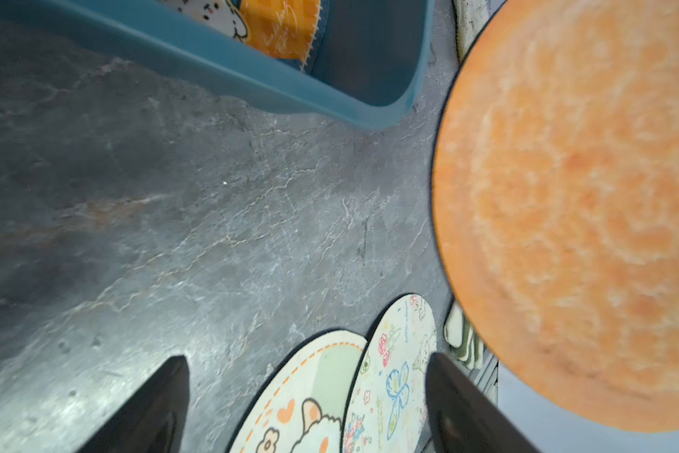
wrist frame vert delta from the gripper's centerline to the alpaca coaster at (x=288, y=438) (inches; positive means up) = -4.8
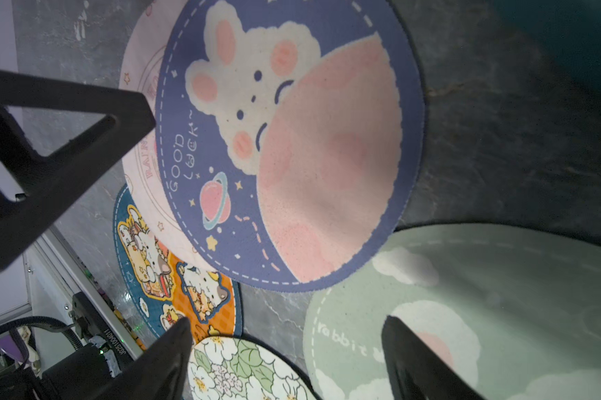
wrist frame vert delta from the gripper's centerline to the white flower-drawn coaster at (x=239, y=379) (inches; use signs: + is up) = -4.7
